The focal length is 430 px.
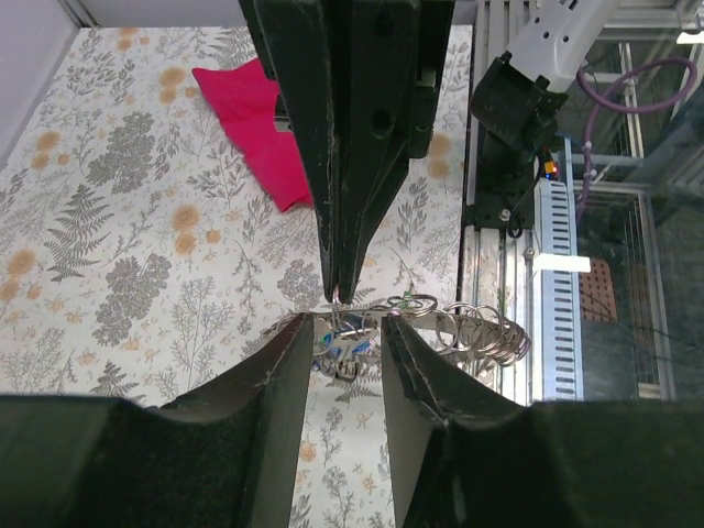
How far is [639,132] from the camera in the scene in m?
0.56

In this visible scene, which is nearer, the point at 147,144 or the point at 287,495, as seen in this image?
the point at 287,495

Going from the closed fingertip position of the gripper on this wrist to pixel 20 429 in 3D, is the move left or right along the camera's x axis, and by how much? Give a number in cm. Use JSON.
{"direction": "left", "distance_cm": 2.1}

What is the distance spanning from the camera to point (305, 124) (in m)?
0.16

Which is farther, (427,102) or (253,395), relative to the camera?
(427,102)

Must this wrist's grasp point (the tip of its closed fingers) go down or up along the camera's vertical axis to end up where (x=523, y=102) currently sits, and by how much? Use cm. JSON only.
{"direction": "up", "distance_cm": 18.4}

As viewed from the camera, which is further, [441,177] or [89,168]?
[89,168]

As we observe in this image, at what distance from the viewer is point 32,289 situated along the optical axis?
566 mm

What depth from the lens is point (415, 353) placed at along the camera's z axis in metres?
0.10

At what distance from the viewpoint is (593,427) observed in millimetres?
32

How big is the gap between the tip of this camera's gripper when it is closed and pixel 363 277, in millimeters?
368

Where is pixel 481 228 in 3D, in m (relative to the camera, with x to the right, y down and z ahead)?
(0.155, -0.051, 0.525)

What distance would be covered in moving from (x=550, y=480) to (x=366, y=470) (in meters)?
0.44

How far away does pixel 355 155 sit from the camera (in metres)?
0.16

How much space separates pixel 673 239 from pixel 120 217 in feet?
2.33

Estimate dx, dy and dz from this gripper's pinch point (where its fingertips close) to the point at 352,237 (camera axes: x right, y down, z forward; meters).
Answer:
(0.003, -0.032, 0.028)

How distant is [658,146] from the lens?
54.5 cm

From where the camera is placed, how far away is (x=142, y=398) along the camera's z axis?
1.607 ft

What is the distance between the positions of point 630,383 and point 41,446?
52.0 centimetres

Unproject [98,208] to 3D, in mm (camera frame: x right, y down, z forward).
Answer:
(-368, -88, 608)

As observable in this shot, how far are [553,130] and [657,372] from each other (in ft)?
0.90

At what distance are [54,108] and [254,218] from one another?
44.0cm

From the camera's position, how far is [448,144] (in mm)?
582

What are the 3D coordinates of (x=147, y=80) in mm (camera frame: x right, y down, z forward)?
(-343, -314, 702)

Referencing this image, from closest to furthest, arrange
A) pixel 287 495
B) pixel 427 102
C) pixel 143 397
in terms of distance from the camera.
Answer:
pixel 287 495 → pixel 427 102 → pixel 143 397

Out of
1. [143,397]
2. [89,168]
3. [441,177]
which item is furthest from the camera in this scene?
[89,168]
